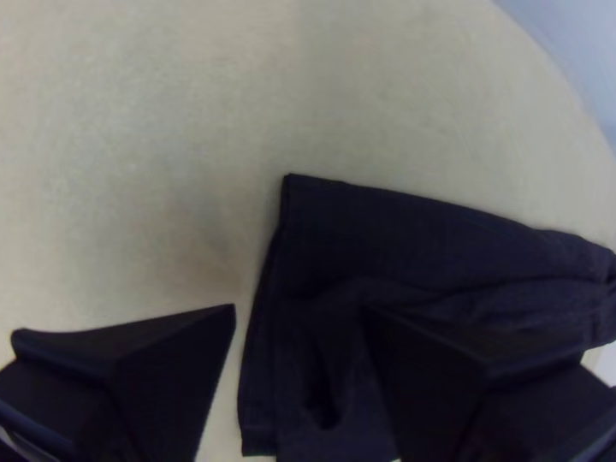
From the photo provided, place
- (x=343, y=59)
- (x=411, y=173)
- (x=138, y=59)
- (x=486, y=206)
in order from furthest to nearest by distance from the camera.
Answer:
1. (x=486, y=206)
2. (x=411, y=173)
3. (x=343, y=59)
4. (x=138, y=59)

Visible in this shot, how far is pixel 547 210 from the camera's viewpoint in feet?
0.656

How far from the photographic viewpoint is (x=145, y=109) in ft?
0.345

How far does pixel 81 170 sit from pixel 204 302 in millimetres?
84

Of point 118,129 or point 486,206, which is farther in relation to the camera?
point 486,206

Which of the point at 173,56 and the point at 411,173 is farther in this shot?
the point at 411,173

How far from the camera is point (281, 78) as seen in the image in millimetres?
121

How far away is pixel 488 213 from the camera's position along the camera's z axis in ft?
0.517

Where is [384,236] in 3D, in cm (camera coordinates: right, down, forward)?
(3.5, 0.2, 13.1)

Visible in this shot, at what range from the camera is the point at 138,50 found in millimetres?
98

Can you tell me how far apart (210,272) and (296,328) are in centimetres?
4.7

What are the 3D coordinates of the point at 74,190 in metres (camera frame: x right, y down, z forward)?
(-0.103, -0.019, 0.100)

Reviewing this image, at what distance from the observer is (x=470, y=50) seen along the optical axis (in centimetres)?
15.0

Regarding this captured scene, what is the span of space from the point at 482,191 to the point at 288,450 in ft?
0.666

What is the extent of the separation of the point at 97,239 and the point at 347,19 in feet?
0.534

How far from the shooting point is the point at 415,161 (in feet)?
0.484

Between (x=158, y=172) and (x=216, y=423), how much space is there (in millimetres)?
139

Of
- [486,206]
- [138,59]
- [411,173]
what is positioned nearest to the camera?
[138,59]

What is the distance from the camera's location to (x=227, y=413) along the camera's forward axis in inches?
5.48

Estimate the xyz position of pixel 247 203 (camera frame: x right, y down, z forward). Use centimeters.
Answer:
(-2.6, -1.2, 12.6)

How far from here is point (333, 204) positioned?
13.1 cm

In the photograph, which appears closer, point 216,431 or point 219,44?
point 219,44

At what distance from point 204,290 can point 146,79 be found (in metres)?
0.099
